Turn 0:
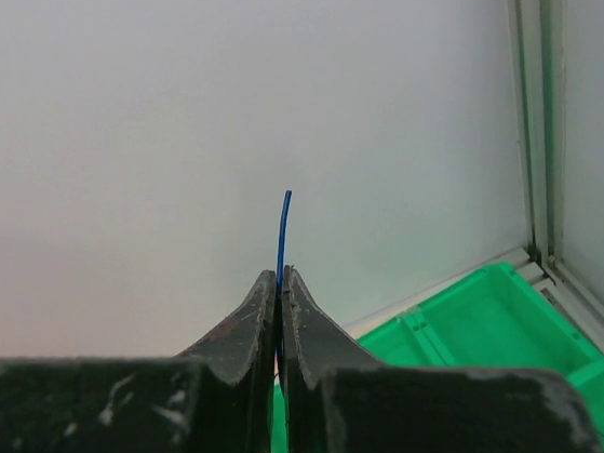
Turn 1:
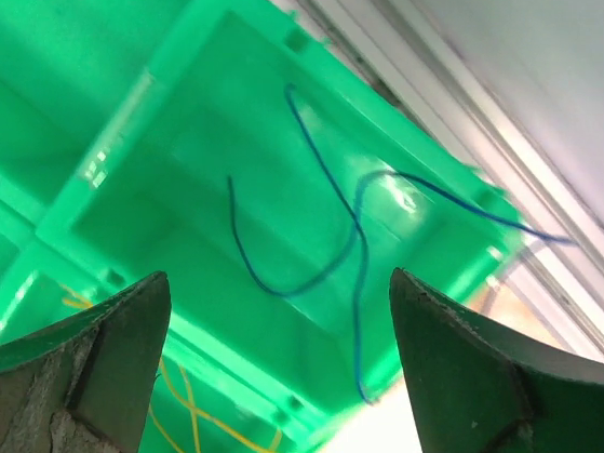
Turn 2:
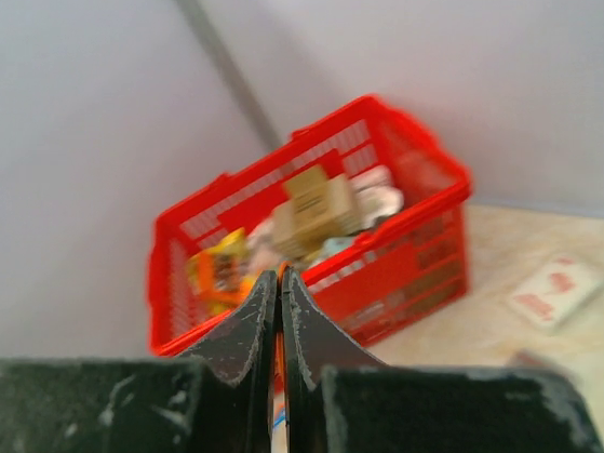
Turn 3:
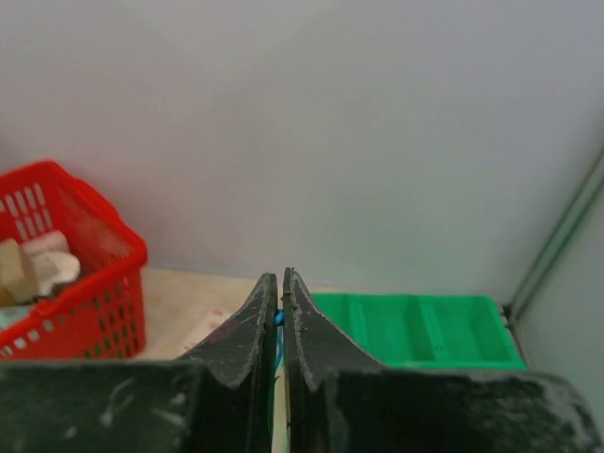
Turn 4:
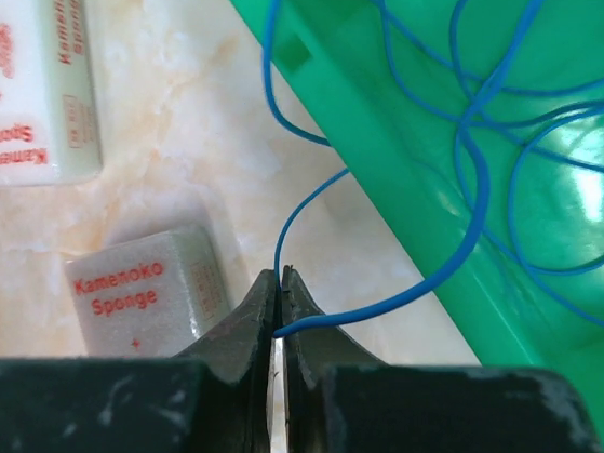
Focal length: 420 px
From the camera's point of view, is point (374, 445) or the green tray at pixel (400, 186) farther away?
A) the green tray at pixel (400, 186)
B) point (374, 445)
A)
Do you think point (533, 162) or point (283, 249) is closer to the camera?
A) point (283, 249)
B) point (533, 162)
B)
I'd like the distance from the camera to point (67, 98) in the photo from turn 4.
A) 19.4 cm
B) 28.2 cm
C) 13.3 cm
A)
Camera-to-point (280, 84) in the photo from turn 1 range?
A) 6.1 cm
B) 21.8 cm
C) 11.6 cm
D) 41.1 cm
B)
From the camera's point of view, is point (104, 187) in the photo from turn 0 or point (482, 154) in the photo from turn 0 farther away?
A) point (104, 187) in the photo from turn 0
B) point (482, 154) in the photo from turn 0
B)
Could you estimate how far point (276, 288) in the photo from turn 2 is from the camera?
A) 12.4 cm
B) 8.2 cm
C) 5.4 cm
A)
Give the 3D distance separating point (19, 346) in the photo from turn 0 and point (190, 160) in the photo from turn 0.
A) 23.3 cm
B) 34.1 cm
B)
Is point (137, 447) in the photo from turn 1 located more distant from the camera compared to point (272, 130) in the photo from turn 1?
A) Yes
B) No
B)
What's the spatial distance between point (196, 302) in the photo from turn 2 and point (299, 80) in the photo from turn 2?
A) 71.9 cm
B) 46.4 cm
B)
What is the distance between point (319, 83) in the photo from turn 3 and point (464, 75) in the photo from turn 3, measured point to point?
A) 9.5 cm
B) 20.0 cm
B)
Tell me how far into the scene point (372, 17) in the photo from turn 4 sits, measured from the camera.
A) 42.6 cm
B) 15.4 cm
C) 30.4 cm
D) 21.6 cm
B)
